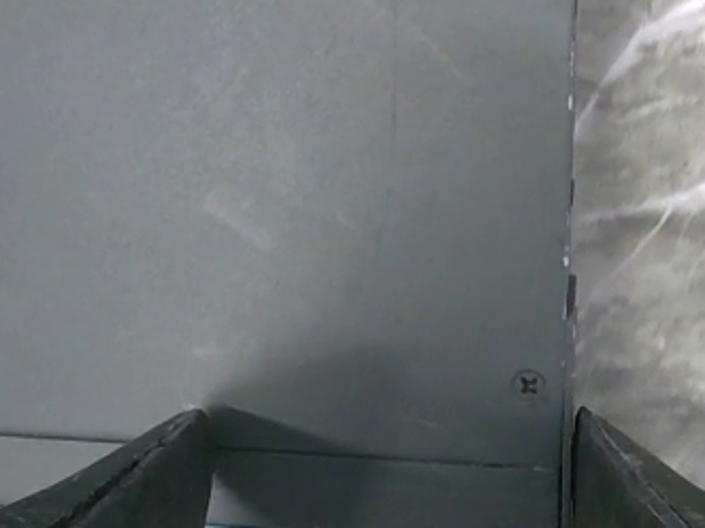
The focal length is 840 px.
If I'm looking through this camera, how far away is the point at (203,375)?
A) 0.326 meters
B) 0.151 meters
B
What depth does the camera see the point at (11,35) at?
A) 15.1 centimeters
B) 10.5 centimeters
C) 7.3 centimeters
A
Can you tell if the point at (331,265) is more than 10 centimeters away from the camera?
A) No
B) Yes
B
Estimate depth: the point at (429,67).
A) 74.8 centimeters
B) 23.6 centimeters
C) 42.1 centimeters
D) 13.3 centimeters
D
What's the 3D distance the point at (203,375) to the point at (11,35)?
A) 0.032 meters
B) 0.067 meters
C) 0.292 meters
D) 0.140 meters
B
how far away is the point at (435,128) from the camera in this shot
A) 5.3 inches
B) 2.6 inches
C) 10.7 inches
A
